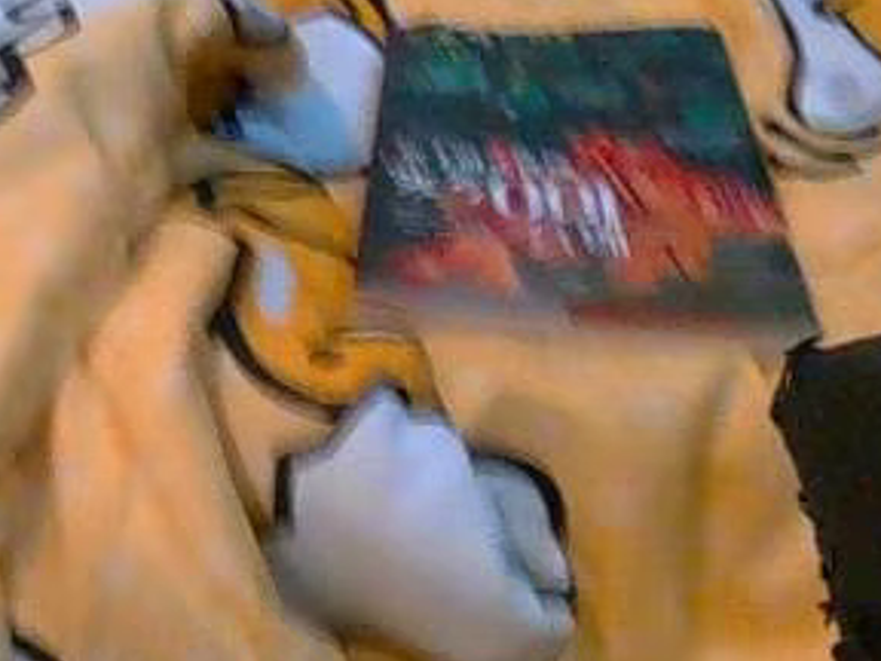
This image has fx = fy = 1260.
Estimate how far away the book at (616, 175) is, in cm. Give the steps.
Real span ≈ 12.8 cm
Edge pixels: (372, 160), (769, 185)
Span in pixels = √((769 - 372)² + (185 - 160)²) = 398 px
Depth = focal length · real span / span in pixels = 1260 · 12.8 / 398 = 40.5 cm
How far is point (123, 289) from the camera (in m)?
0.338
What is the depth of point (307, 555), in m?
0.292
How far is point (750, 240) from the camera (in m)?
0.380
